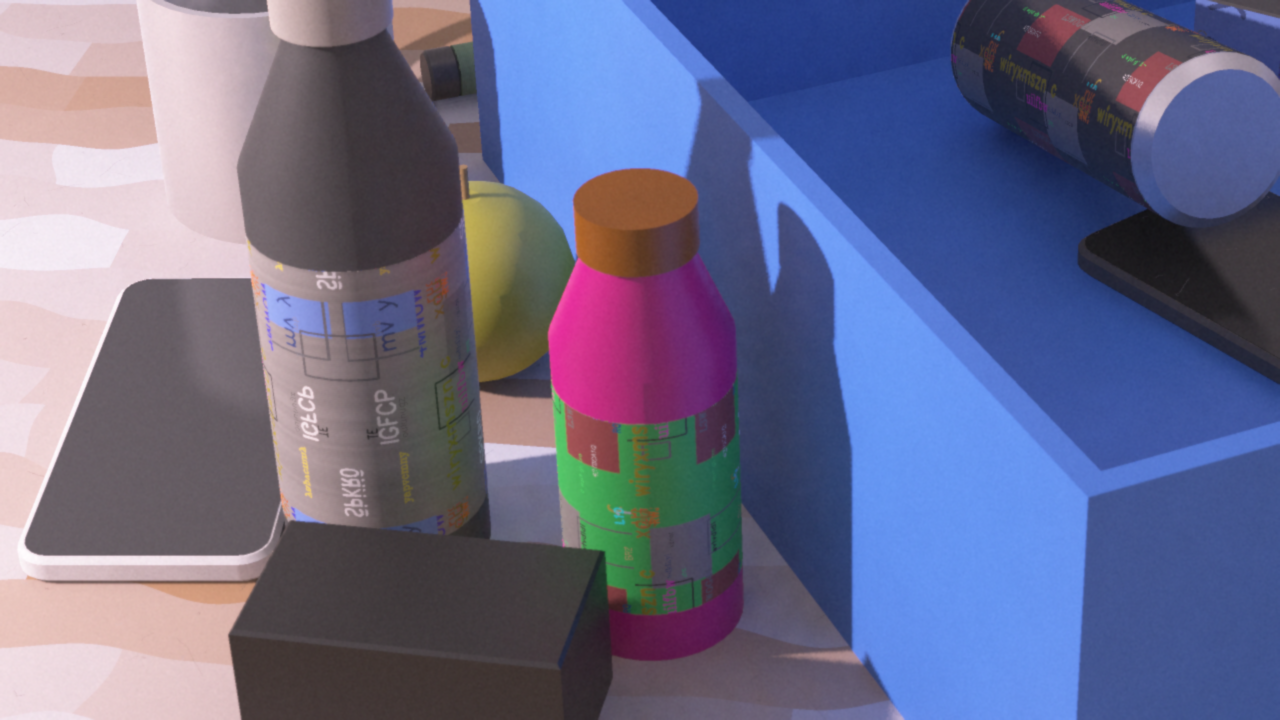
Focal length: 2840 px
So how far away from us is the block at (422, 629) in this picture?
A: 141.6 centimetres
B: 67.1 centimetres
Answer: B: 67.1 centimetres
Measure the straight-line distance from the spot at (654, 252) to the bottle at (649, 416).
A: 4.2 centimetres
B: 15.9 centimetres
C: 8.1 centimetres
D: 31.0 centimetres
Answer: A: 4.2 centimetres
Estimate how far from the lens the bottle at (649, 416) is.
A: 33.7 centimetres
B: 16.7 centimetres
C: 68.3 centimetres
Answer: C: 68.3 centimetres
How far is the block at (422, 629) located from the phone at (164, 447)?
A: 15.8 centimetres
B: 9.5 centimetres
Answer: A: 15.8 centimetres
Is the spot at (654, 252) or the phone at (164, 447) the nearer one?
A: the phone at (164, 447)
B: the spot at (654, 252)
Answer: B: the spot at (654, 252)
